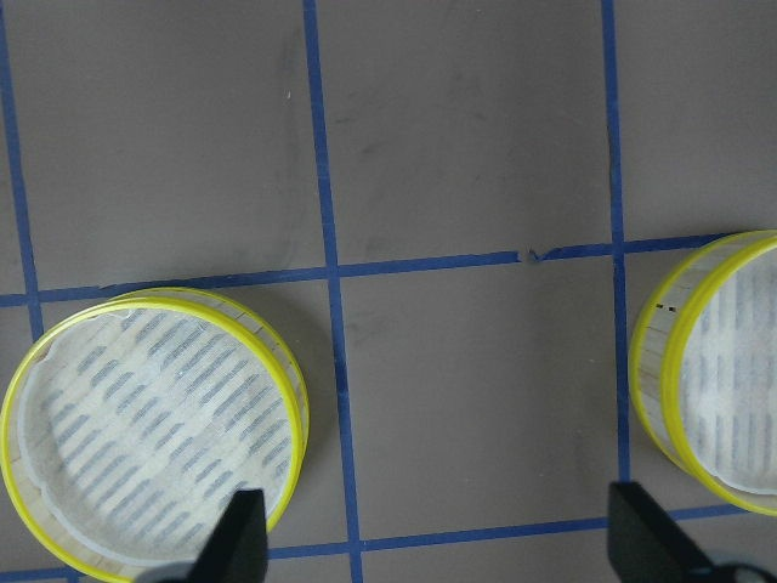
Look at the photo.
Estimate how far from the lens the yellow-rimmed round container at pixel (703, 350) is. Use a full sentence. Looking through the camera, the yellow-rimmed round container at pixel (703, 350) is about 45.4 centimeters away.
